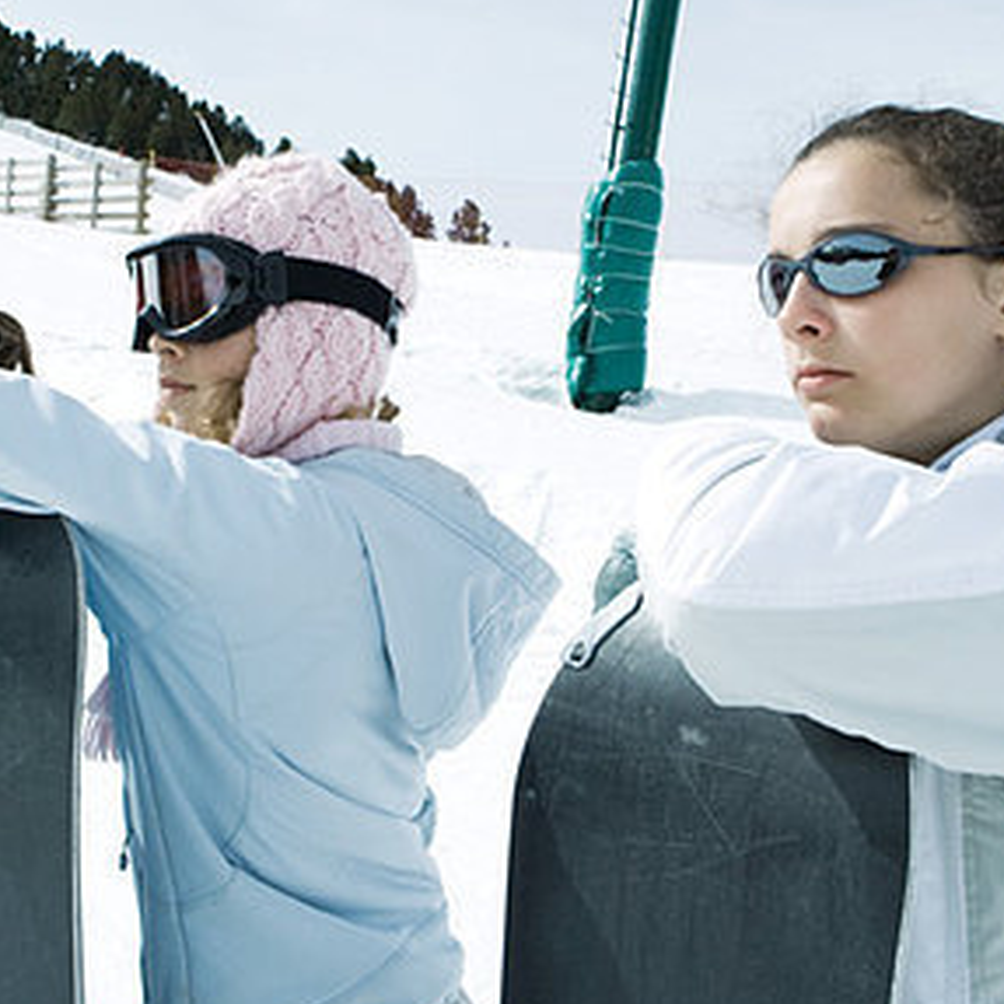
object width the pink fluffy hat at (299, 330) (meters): 0.23
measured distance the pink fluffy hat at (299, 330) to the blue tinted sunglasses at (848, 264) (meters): 0.45
